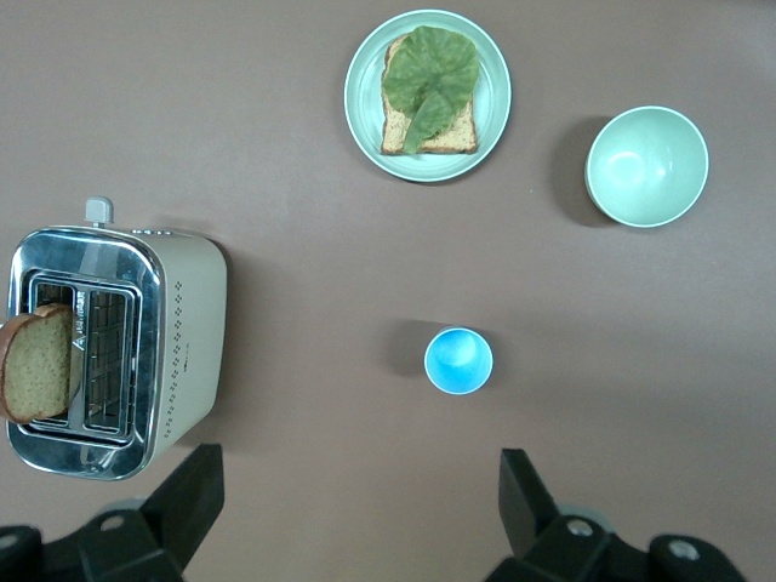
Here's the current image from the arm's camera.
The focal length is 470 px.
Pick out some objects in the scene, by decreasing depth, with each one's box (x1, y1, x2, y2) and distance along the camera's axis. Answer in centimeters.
- blue cup: [424, 327, 493, 395], 60.1 cm
- mint green plate: [344, 10, 512, 182], 58.0 cm
- mint green bowl: [586, 105, 709, 228], 56.9 cm
- bread slice: [381, 34, 478, 155], 56.5 cm
- green lettuce leaf: [382, 27, 479, 154], 55.1 cm
- silver and white toaster: [7, 198, 227, 480], 44.5 cm
- bread slice: [0, 304, 73, 423], 43.1 cm

